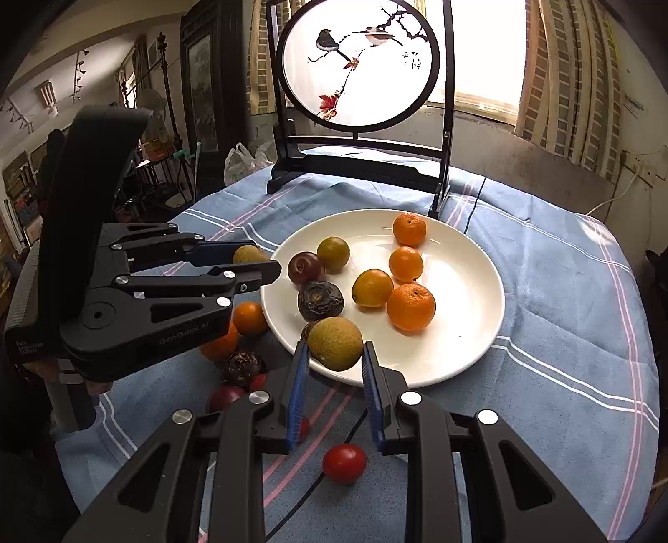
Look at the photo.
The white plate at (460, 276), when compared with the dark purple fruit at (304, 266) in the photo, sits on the right.
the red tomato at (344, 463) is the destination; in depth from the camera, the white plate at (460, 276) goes closer
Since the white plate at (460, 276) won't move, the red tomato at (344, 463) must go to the right in the image to meet it.
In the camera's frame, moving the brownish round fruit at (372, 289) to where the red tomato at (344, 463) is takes 28 mm left, 112 mm down and 101 mm back.
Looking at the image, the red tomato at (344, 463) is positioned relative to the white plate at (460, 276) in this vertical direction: down.
